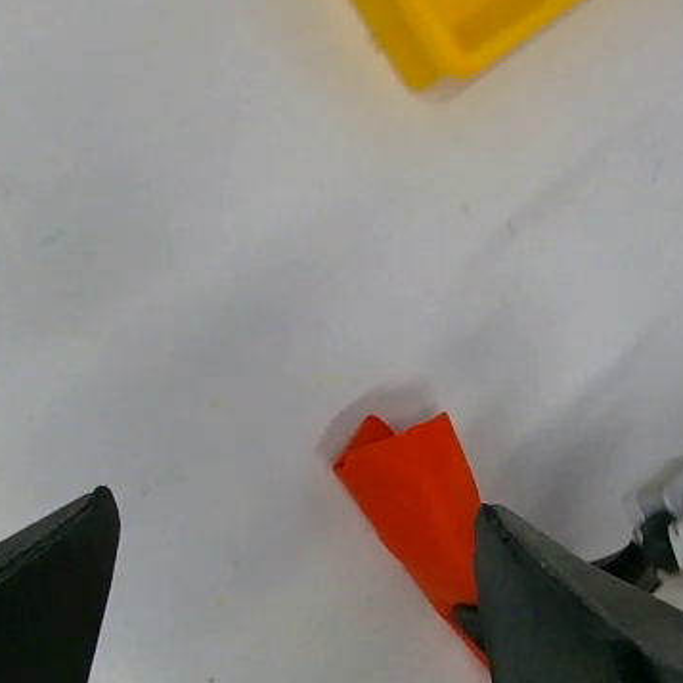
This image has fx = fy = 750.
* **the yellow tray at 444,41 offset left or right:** 2.7 in to the right.
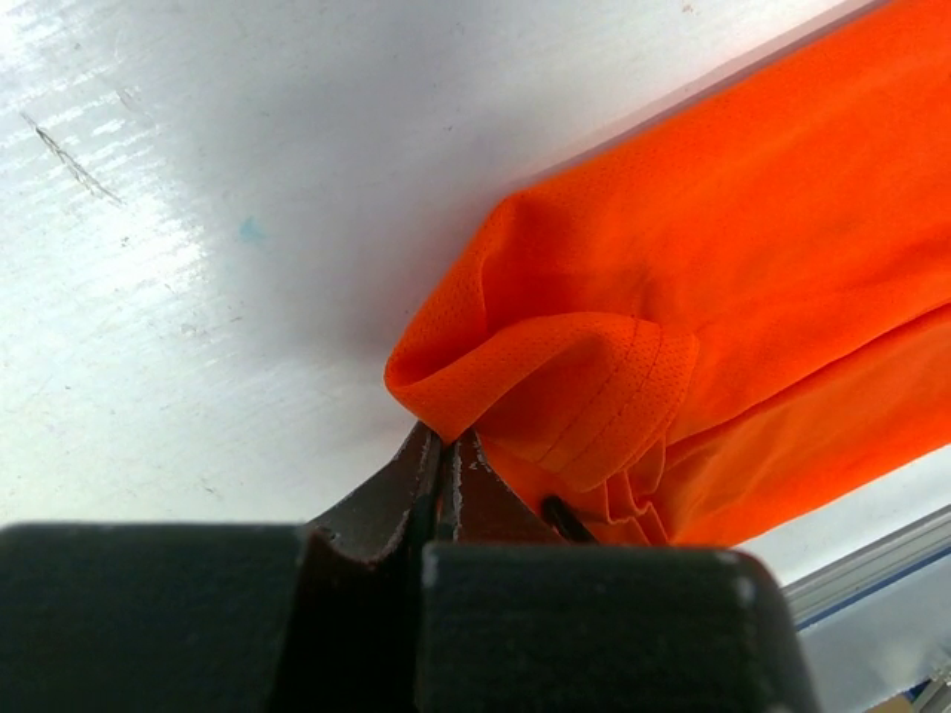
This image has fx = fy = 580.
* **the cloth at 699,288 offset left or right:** 2.6 in to the right.
